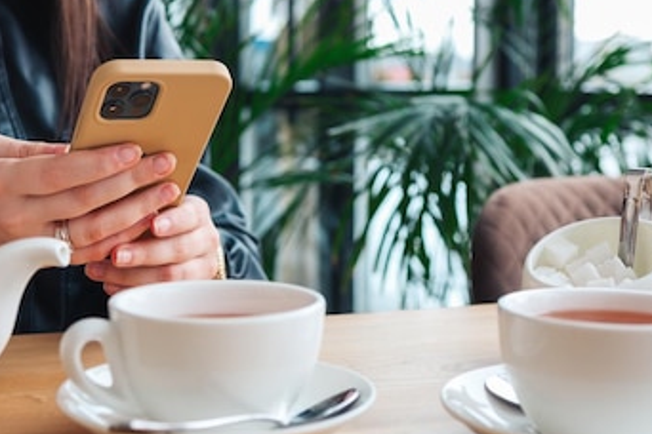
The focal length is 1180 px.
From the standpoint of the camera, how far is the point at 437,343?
3.18ft

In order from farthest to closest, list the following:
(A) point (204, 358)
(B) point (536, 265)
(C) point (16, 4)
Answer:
(C) point (16, 4) → (B) point (536, 265) → (A) point (204, 358)

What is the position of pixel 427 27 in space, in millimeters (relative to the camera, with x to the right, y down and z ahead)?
(245, -459, 2894)

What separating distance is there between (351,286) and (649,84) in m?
0.98

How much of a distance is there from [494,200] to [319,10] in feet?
4.18

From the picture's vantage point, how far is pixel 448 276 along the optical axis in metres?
2.49

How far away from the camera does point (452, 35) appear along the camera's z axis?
2.64 meters

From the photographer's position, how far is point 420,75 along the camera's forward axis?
105 inches

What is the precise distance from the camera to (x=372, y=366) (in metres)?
0.88

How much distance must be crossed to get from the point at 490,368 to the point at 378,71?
241cm

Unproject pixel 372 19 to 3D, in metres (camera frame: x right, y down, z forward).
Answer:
(0.10, -0.43, 2.60)

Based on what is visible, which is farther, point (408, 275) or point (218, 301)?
point (408, 275)

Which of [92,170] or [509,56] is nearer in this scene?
[92,170]

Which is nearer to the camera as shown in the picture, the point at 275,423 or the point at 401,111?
the point at 275,423

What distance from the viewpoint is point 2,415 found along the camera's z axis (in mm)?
717

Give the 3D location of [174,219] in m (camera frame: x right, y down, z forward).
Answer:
(-0.12, 0.00, 0.97)

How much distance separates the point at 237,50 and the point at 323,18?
0.43 m

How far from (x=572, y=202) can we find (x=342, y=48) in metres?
0.88

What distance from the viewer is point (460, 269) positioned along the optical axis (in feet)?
8.53

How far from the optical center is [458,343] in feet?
3.19

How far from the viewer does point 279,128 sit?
3.08 meters

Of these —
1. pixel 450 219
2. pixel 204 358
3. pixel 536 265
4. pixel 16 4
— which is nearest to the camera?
pixel 204 358

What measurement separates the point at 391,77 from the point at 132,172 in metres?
2.33
